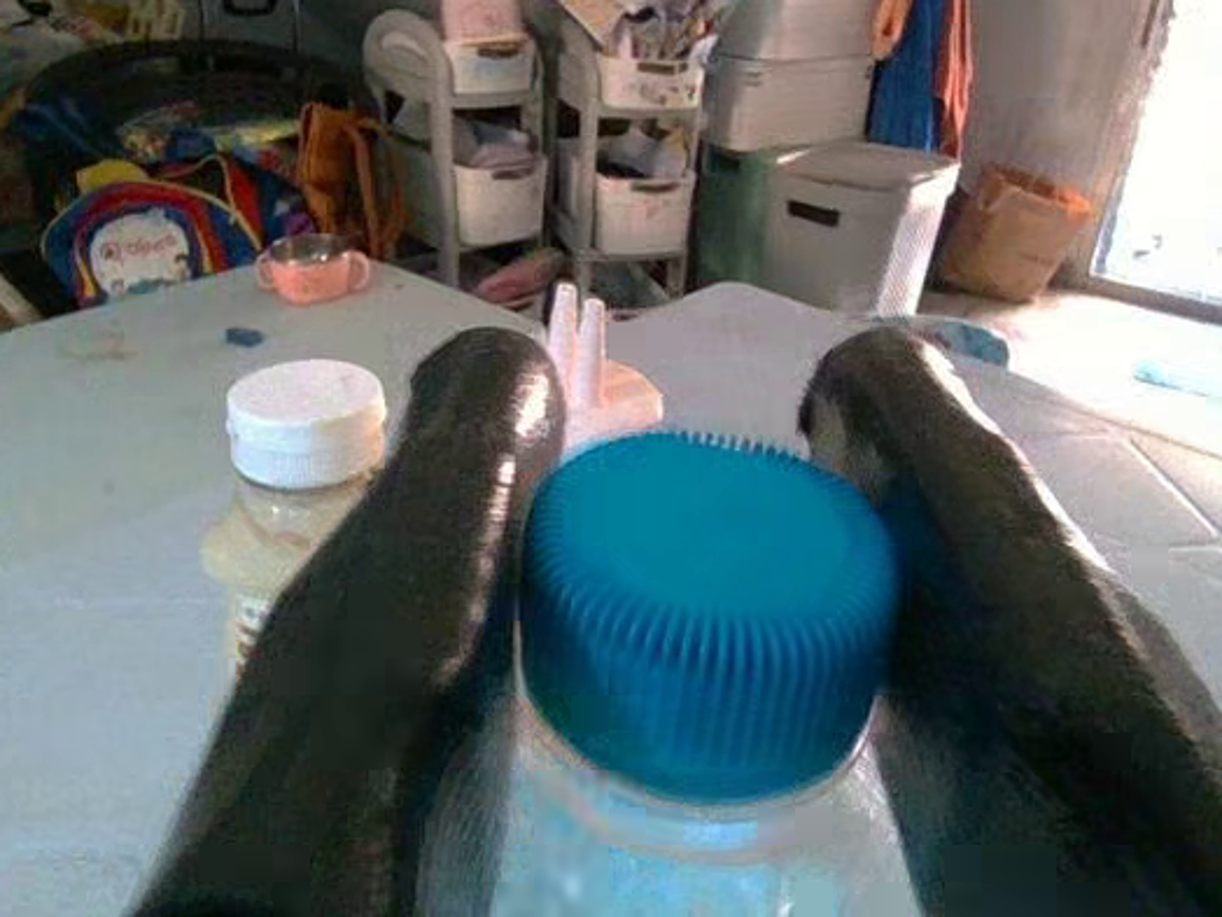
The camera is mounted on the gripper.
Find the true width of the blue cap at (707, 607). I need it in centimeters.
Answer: 2.8 cm
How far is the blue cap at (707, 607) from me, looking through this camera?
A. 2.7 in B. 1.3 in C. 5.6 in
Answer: A.
